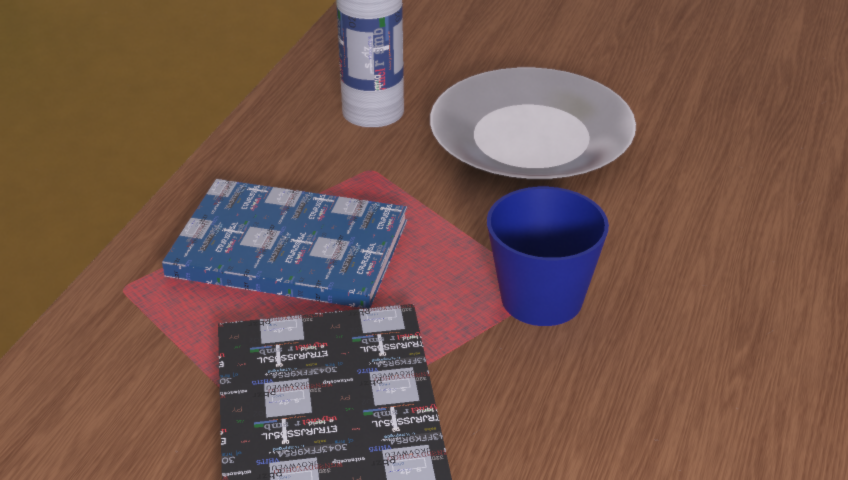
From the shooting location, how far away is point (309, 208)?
1044 mm

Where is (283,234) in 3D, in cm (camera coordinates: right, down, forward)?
(-11.6, -0.5, 101.6)

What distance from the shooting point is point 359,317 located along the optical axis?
93.3cm

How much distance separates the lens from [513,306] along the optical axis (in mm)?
946

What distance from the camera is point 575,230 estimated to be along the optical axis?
0.96 metres

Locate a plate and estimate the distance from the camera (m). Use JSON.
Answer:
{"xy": [532, 123], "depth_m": 1.168}

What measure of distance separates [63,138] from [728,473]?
2.24 m

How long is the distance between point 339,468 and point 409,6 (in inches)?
27.01

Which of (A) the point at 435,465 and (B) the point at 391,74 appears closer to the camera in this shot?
(A) the point at 435,465

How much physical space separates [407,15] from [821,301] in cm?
58.2

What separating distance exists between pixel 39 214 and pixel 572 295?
1.87 meters

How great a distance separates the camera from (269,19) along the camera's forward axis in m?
3.23

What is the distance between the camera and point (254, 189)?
106.6cm

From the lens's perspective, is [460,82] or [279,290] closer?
[279,290]

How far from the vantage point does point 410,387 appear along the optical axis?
87.4cm

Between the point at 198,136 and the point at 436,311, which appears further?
the point at 198,136

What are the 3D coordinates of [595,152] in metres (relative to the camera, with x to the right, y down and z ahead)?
(0.156, -0.080, 1.119)

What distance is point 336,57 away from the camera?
4.185 ft
